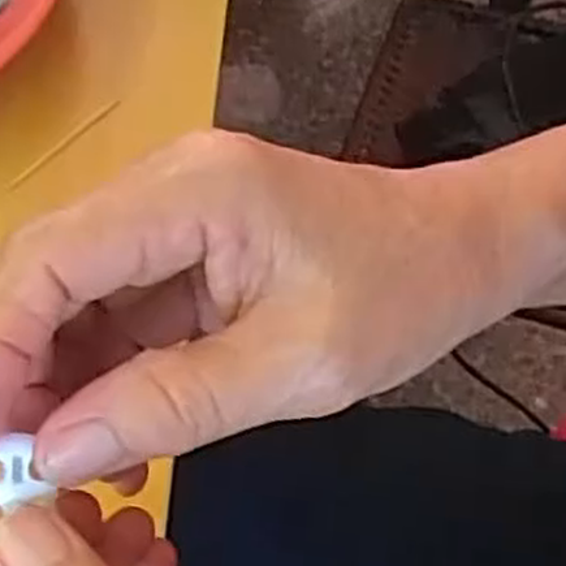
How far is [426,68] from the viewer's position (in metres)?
0.72

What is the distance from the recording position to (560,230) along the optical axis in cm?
26.2

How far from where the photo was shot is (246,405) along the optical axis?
0.713 ft

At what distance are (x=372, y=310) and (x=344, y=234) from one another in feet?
0.06

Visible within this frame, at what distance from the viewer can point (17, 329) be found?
0.676ft

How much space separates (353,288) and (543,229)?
0.198 feet

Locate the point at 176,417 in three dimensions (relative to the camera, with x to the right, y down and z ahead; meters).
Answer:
(-0.023, 0.028, 0.212)

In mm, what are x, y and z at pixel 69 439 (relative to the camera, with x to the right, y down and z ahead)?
(-46, 34, 212)

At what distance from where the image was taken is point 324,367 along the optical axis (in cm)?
21.9

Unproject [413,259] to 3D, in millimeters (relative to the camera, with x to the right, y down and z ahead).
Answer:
(29, -5, 233)

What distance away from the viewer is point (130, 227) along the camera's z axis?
0.21 metres

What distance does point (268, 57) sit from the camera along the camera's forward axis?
1.16 meters

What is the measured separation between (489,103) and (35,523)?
0.48m

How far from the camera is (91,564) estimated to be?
0.663 ft

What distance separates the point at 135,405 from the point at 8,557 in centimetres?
4.2

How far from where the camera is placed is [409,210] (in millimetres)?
238
